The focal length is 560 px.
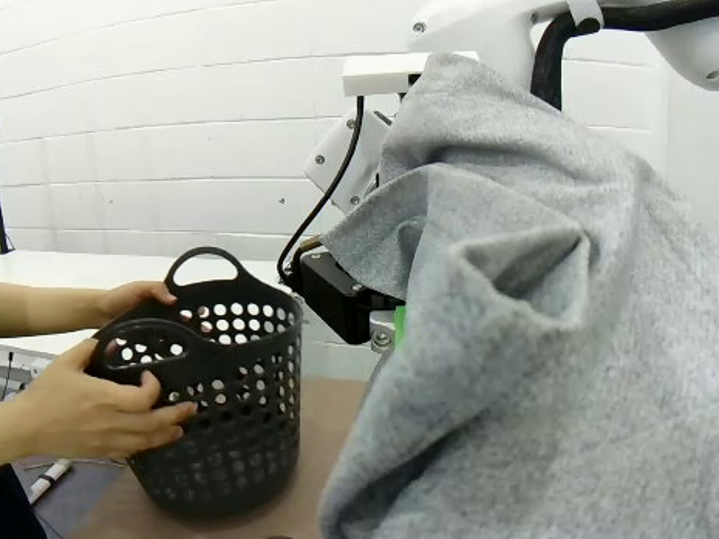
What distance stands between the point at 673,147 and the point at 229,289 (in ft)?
4.688

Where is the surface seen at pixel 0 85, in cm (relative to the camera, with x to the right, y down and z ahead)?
(-141.3, -75.8, 182.6)

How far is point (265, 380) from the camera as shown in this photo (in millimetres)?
506

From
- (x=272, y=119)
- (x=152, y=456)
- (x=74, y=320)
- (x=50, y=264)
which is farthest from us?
(x=272, y=119)

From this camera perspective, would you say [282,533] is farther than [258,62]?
No

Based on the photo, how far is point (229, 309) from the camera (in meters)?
0.695

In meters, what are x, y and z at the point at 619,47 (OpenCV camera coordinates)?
(0.782, -0.669, 1.463)

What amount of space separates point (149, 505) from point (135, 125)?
1.522 meters

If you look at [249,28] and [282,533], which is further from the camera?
[249,28]

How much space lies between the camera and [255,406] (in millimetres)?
508

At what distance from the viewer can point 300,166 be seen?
172.0 centimetres

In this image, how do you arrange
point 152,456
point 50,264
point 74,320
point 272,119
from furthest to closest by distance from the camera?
1. point 272,119
2. point 50,264
3. point 74,320
4. point 152,456

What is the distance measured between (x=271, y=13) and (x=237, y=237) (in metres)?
0.740

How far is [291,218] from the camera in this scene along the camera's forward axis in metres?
1.774

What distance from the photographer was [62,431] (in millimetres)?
410

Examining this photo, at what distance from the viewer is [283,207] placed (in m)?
1.767

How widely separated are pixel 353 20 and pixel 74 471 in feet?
6.034

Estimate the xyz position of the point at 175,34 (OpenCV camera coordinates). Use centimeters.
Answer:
(-59.2, -78.1, 166.4)

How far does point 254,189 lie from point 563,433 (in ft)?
5.749

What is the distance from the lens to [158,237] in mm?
1884

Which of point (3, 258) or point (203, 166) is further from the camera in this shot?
point (203, 166)

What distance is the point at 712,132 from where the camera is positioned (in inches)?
56.71

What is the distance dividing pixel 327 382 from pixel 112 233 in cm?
139.8
